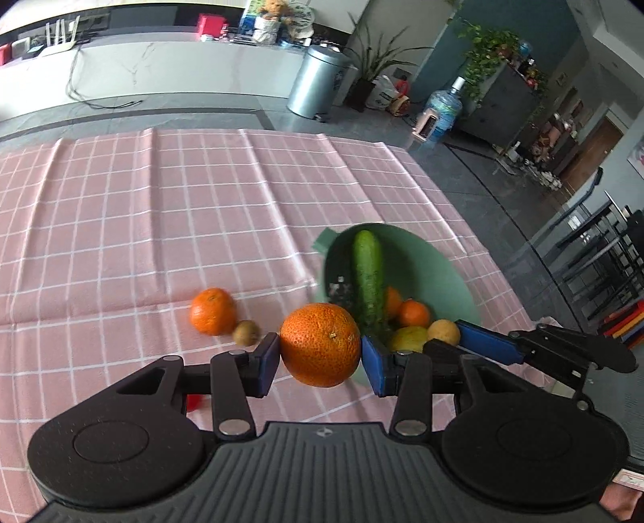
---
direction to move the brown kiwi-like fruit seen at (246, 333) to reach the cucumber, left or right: right
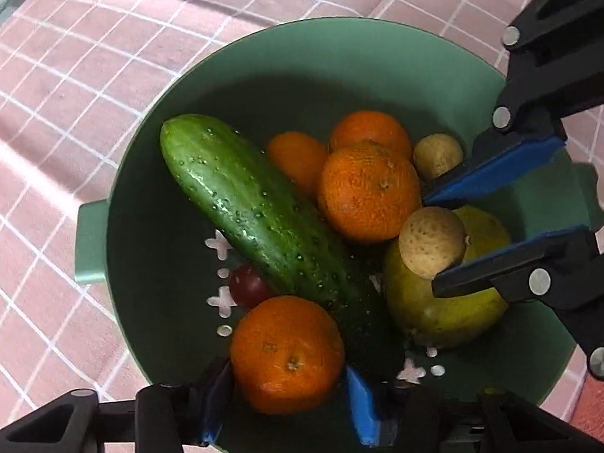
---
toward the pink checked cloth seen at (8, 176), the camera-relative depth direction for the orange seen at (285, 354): farther
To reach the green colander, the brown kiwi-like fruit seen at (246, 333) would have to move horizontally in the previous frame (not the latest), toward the right.
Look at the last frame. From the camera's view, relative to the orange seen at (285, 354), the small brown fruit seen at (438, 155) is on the right.
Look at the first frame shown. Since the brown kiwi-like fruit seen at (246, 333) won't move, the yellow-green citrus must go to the left in the image to meet it.
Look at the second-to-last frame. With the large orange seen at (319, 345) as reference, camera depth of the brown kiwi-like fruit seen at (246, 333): farther.
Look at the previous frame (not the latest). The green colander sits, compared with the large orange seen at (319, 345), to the right in the photo.
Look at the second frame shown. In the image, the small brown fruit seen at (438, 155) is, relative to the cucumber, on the right.
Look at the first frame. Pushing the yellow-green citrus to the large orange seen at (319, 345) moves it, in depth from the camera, closer
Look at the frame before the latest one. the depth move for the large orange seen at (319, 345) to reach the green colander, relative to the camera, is farther
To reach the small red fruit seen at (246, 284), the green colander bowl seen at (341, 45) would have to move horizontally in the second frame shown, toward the left.
